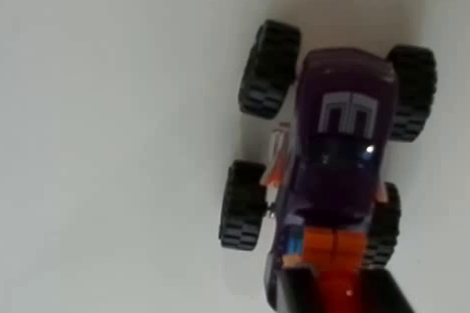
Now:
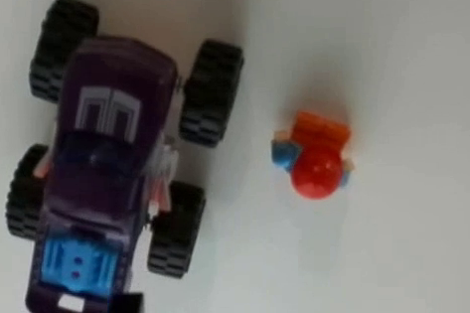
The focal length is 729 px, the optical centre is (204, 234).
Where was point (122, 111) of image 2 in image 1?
[361, 111]
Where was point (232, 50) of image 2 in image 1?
[421, 52]
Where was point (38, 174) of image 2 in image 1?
[262, 182]
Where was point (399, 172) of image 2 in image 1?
out of view
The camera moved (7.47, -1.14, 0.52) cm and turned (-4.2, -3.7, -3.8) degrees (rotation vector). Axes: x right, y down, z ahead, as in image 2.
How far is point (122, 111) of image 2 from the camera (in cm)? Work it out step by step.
Same point in image 1: (361, 111)
Lens distortion: small
Corrected for the turn = (361, 111) rotated by (4.2, 3.7, 3.8) degrees = (424, 65)
Disparity in x = 424 - 122 = 302 px
Pixels from centre = 424 - 204 = 220 px
Depth = (focal length · move right - pixels from centre · move ahead) / disparity = (729 · 7.47 - 220 · 0.52) / 302 = (5445.63 - 114.4) / 302 = 5331.23 / 302 = 17.7 cm
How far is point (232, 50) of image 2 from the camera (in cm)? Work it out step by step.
Same point in image 1: (421, 52)
Lens distortion: small
Corrected for the turn = (421, 52) rotated by (4.2, 3.7, 3.8) degrees = (493, 6)
Disparity in x = 493 - 232 = 261 px
Pixels from centre = 493 - 204 = 289 px
Depth = (focal length · move right - pixels from centre · move ahead) / disparity = (729 · 7.47 - 289 · 0.52) / 261 = (5445.63 - 150.28) / 261 = 5295.35 / 261 = 20.3 cm
